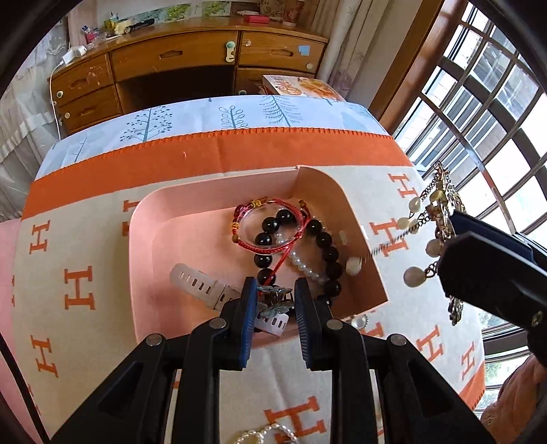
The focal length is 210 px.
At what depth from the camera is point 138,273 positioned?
13.1 cm

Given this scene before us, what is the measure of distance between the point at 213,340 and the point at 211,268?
0.110 metres

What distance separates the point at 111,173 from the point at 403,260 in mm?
373

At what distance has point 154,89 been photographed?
63.3 cm

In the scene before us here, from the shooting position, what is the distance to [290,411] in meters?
0.129

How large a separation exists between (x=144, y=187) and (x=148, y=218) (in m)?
0.066

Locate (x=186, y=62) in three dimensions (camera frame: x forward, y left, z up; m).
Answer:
(0.547, 0.323, 0.635)

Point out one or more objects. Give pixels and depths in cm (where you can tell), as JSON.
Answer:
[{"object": "pink tray", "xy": [144, 246], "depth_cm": 15.1}, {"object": "red cord bracelet", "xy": [274, 222]}, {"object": "small silver hair clip", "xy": [274, 301], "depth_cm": 13.3}, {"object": "white watch strap", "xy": [202, 285], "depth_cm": 14.2}, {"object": "pearl bracelet", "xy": [301, 263]}, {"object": "black bead bracelet", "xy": [328, 260]}]

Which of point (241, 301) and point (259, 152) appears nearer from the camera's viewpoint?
point (241, 301)

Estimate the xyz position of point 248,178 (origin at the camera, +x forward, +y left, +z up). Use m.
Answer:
(0.173, 0.020, 0.045)

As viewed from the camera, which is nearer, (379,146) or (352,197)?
(352,197)

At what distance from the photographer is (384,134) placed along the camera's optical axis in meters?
0.334

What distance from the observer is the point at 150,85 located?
23.79 inches

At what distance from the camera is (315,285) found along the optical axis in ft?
0.595

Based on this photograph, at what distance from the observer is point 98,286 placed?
0.145 metres

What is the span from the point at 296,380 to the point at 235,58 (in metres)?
0.912

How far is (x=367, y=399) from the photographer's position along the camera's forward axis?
0.040 m

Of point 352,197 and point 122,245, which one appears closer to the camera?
point 122,245
